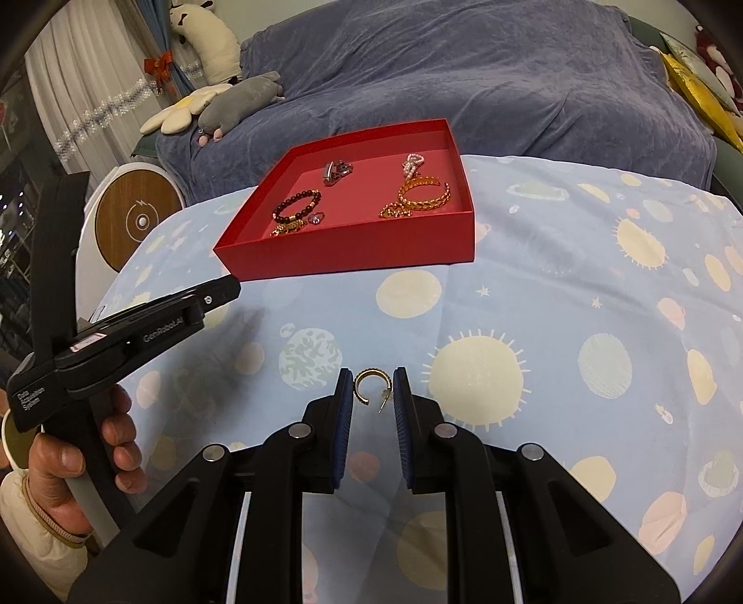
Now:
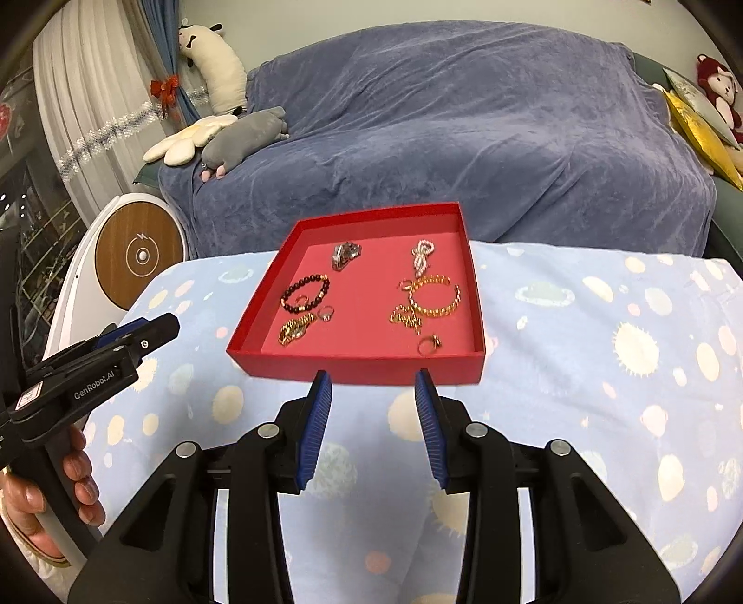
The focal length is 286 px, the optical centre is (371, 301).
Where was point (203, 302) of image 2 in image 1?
[198, 234]
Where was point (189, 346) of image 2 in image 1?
[181, 270]
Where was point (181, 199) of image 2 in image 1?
[180, 164]
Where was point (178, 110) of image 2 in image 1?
[172, 84]
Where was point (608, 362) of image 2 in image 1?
[612, 250]
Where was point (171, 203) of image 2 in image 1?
[169, 170]
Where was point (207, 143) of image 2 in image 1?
[203, 110]
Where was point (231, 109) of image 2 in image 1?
[226, 79]
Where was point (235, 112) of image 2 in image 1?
[230, 81]
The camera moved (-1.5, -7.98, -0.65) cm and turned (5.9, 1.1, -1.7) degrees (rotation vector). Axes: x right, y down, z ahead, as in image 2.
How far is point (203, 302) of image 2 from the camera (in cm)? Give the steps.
In image 1: (198, 234)
Lens distortion: too large to triangulate
Estimated depth: about 41.1 cm
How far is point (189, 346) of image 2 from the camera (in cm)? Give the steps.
In image 1: (181, 270)
Lens distortion: too large to triangulate
Estimated depth: about 34.5 cm
